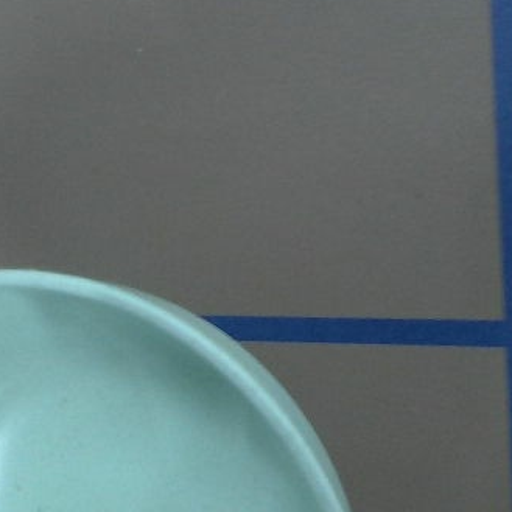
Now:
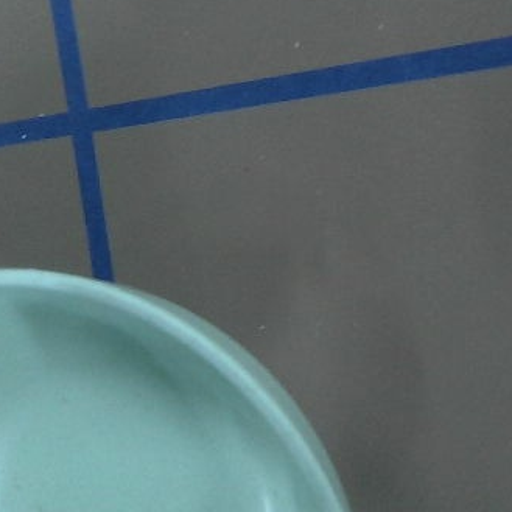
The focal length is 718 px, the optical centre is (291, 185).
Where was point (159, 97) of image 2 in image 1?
out of view
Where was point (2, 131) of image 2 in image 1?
out of view
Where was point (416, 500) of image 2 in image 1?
out of view
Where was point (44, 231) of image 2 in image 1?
out of view
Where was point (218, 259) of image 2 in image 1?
out of view
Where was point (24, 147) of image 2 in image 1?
out of view
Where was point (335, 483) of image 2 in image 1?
moved
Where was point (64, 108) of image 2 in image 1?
out of view
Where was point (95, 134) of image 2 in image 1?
out of view
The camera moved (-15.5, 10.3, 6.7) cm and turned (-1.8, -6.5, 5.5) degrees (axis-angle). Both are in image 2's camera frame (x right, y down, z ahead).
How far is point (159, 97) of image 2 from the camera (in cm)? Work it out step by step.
In image 1: out of view, so can't triangulate
Depth ≈ 28.9 cm
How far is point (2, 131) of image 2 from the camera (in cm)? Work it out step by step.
In image 1: out of view, so can't triangulate
Depth ≈ 31.4 cm
